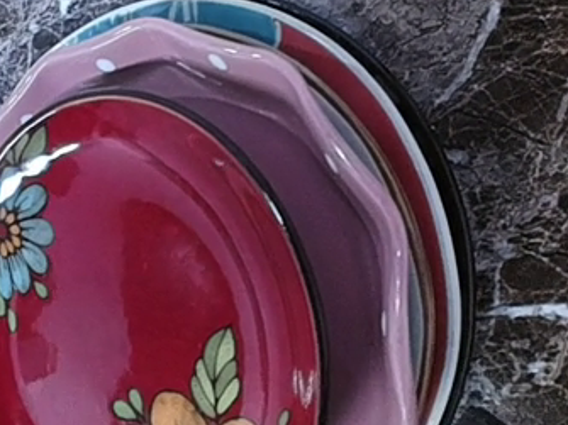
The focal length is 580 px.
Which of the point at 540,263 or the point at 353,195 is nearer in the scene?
the point at 353,195

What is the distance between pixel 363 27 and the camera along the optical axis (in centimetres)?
20.0

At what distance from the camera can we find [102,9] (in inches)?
9.97

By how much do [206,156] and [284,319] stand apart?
4.5 centimetres

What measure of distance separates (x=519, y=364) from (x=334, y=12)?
13.8 centimetres

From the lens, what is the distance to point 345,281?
0.131m

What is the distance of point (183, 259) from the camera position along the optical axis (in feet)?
0.523

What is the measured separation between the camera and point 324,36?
0.165 m

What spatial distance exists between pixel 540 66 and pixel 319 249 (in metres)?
0.101

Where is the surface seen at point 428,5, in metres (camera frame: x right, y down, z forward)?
(0.051, -0.070, 0.189)

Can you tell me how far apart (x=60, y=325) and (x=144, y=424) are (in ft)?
0.153

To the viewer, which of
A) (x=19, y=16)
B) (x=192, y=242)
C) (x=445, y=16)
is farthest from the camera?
(x=19, y=16)

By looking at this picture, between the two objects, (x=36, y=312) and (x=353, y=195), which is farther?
(x=36, y=312)

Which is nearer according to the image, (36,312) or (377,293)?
(377,293)

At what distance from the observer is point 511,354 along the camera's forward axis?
0.580ft

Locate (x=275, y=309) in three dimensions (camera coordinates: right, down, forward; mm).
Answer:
(-2, 23, 139)

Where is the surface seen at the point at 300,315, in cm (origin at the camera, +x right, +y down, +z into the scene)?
(0.4, 2.4, 13.3)

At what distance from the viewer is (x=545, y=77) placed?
0.567ft

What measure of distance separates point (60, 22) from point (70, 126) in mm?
122

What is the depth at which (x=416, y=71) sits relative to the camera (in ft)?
0.629

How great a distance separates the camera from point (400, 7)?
7.61 inches

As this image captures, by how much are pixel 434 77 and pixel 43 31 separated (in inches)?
7.89

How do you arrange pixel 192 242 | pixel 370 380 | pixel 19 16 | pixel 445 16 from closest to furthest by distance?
pixel 370 380 < pixel 192 242 < pixel 445 16 < pixel 19 16
